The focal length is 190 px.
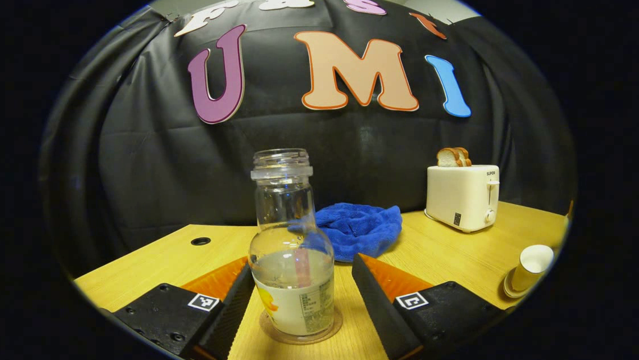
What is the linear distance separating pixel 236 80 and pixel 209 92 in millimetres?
98

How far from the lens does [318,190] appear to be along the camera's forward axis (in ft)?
1.524

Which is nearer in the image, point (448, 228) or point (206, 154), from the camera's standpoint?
point (448, 228)

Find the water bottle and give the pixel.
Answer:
[292,256]

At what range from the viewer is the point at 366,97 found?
1.393 feet

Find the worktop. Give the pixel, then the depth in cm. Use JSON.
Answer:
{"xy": [441, 256], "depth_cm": 23.6}

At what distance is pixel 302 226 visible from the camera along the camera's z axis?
0.108 metres

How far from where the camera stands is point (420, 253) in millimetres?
261

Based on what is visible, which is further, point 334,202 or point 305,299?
point 334,202

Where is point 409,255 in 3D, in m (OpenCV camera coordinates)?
(0.160, 0.146, 0.265)

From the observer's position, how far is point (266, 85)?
0.407m

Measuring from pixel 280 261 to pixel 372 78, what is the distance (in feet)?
1.709

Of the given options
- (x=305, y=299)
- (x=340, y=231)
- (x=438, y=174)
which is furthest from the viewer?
(x=438, y=174)

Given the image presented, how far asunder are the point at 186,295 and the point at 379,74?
601 mm

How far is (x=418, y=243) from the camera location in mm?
303

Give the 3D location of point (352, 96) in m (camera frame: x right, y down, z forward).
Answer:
(0.090, -0.244, 0.424)

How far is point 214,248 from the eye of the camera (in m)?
0.323

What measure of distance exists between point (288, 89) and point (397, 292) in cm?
49.2

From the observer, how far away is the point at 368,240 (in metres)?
0.262
